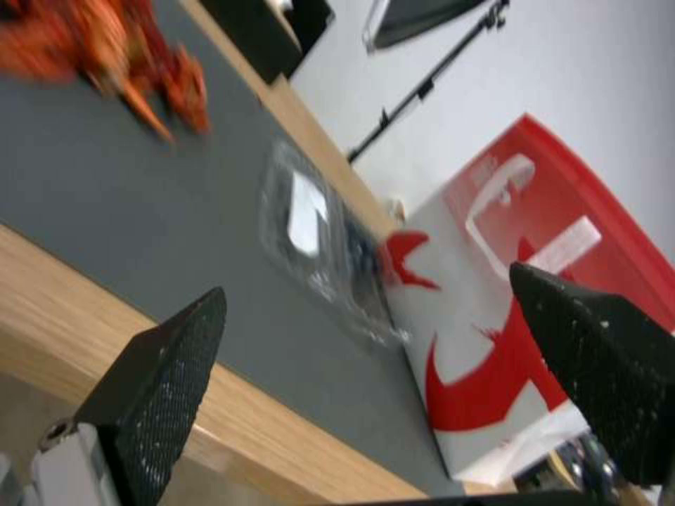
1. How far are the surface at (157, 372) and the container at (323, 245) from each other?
About 38.3 centimeters.
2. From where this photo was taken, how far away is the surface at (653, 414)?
About 6.7 centimeters.
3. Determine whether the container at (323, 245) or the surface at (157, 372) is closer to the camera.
The surface at (157, 372).
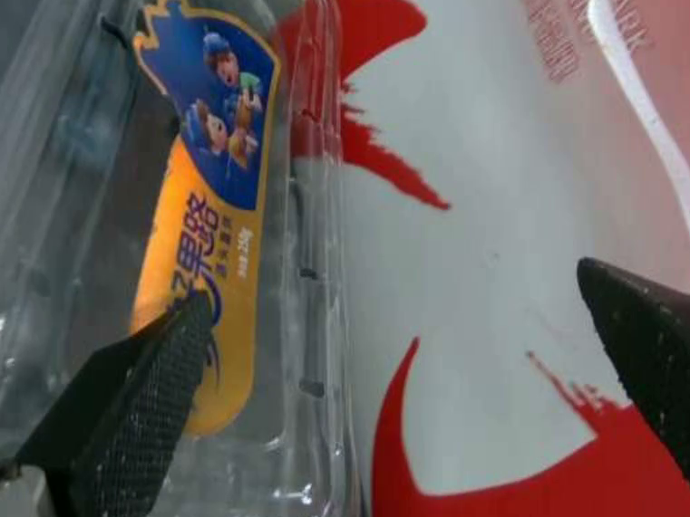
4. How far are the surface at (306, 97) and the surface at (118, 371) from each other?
About 18.1 centimeters.
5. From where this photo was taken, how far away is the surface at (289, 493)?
About 18.2 centimeters.
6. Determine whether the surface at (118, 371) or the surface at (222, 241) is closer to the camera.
The surface at (118, 371).
